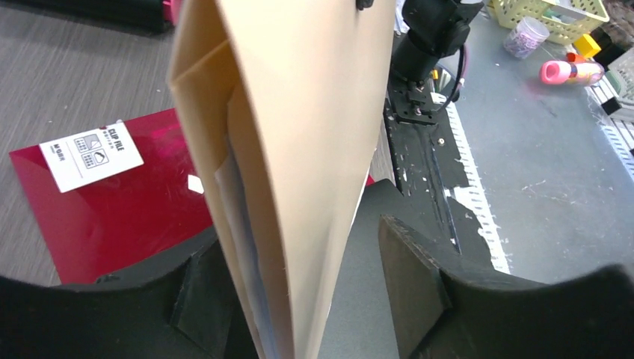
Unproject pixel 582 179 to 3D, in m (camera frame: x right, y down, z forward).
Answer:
(0.431, -0.002, 0.518)

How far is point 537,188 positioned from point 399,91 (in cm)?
25.1

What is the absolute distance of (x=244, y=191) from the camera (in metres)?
0.073

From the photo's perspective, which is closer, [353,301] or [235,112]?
[235,112]

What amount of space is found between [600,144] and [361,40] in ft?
2.121

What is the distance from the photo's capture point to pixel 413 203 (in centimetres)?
40.0

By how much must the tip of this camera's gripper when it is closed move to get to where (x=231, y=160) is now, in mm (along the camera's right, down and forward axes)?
(-15, -23, -80)

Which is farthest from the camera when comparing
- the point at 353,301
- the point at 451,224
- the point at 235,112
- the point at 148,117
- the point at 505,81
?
the point at 505,81

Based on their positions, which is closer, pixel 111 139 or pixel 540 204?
pixel 111 139

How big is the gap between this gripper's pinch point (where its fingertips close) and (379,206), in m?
0.235

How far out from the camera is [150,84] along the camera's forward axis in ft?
1.230

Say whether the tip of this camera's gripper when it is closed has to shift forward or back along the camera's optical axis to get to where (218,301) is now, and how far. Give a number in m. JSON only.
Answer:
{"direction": "back", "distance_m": 0.047}

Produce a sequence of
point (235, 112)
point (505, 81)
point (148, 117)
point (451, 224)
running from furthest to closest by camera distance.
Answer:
1. point (505, 81)
2. point (451, 224)
3. point (148, 117)
4. point (235, 112)

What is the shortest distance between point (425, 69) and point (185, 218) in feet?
1.265

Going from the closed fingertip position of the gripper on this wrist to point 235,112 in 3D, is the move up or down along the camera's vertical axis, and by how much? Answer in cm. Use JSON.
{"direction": "up", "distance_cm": 3.2}

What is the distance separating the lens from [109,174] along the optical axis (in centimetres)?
30.2

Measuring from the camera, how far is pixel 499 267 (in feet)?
1.263

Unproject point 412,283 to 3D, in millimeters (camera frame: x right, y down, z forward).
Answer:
(27, 29, 92)

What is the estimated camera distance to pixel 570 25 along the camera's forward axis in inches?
25.80

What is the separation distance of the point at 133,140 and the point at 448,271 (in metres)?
0.332

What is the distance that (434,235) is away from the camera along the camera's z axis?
38.6 centimetres

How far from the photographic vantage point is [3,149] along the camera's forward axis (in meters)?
0.295

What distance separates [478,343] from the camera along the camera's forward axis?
5.9 centimetres

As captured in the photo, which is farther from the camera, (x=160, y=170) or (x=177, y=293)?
(x=160, y=170)

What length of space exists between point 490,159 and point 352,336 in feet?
1.117

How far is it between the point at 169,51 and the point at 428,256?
426mm

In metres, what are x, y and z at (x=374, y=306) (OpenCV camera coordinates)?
(0.056, 0.121, 0.310)
